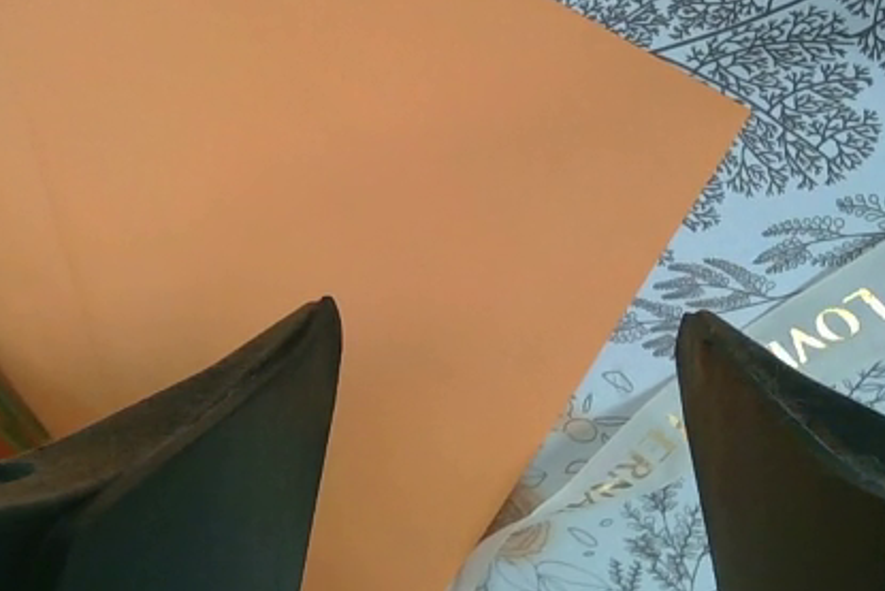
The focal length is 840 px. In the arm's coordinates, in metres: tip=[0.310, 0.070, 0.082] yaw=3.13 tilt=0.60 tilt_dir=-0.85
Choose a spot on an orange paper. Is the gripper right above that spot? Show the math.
Orange paper: pixel (178, 92)
Where the gripper would land: (626, 185)
Error right in the picture ≈ -0.139 m
Error up in the picture ≈ 0.007 m
Picture right, in the arm's axes = (cos(yaw), sin(yaw)) = (cos(3.13), sin(3.13)) = (-1.000, 0.012)
Picture up, in the arm's axes = (-sin(yaw), cos(yaw)) = (-0.012, -1.000)
Move = error right × picture right + error up × picture up = -0.139 × (-1.000, 0.012) + 0.007 × (-0.012, -1.000) = (0.139, -0.009) m
Goal = tip + move = (0.310, 0.070) + (0.139, -0.009) = (0.449, 0.061) m
Length of the move = √(0.139² + (-0.009)²) = 0.139 m
Lined up (within 0.02 m)? 0.139 ≥ 0.02, so no
